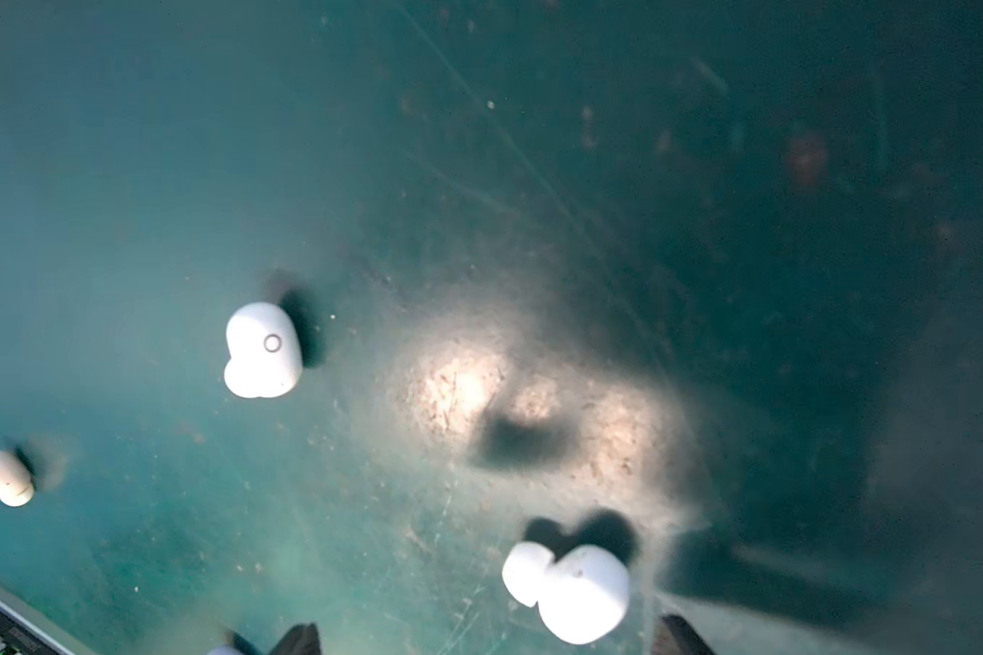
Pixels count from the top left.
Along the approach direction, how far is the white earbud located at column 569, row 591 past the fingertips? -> 0.8 centimetres.
